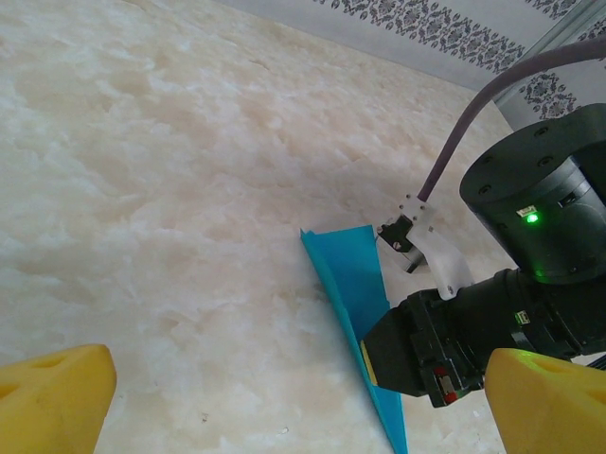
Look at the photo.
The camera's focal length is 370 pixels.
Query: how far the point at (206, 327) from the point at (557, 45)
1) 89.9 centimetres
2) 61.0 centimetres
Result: 1)
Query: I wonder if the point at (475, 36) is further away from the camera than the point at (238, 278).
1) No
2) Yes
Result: 2)
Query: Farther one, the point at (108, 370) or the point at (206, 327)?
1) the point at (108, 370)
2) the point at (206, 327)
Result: 2)
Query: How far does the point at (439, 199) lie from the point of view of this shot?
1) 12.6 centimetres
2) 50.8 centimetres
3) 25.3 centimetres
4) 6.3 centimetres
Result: 2)
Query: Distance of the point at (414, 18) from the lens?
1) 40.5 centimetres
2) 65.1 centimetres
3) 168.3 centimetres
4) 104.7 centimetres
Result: 2)
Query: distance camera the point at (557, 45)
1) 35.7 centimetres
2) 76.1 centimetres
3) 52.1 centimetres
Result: 2)
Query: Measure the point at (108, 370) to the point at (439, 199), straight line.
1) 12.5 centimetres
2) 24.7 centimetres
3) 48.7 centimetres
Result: 3)
